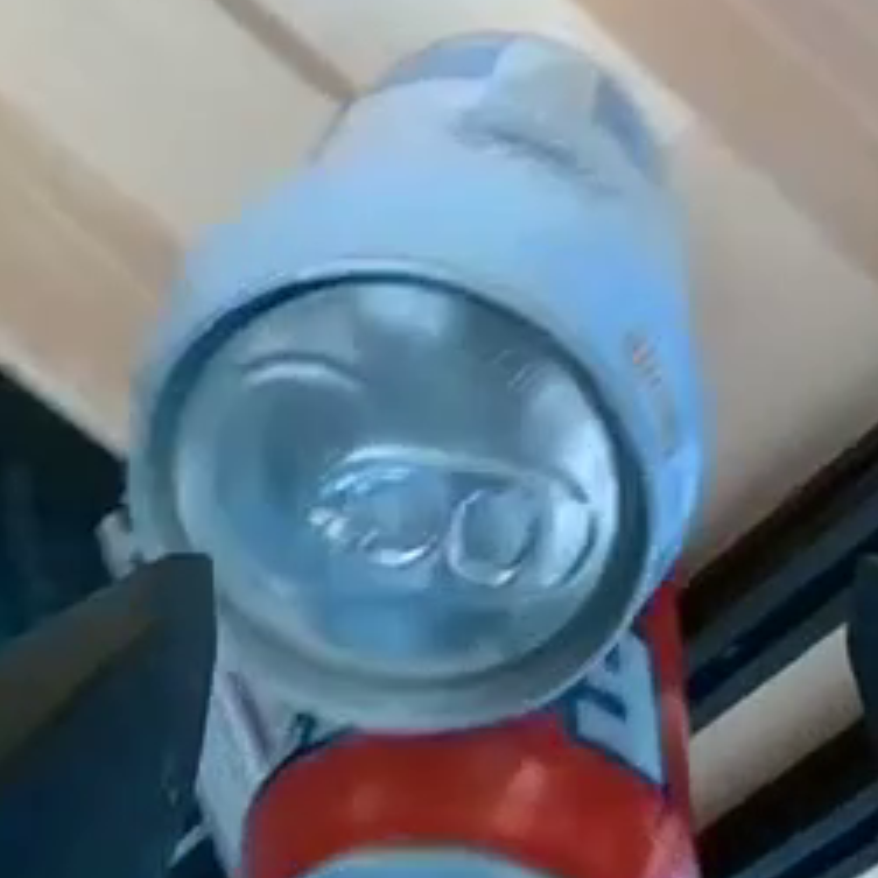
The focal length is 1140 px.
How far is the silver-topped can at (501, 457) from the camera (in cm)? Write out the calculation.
Actual span ~ 5.7 cm
Opposite edges: (267, 201), (637, 607)
Span in the image = sqrt((637 - 267)**2 + (607 - 201)**2) = 549 px
Depth = focal length * actual span / span in the image = 1140 * 5.7 / 549 = 11.8 cm
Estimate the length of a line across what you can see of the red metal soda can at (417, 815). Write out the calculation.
Actual span ~ 6.1 cm
Opposite edges: (248, 820), (685, 808)
Span in the image = sqrt((685 - 248)**2 + (820 - 808)**2) = 437 px
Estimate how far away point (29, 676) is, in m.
0.077
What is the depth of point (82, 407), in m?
0.265
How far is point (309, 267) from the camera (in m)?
0.109
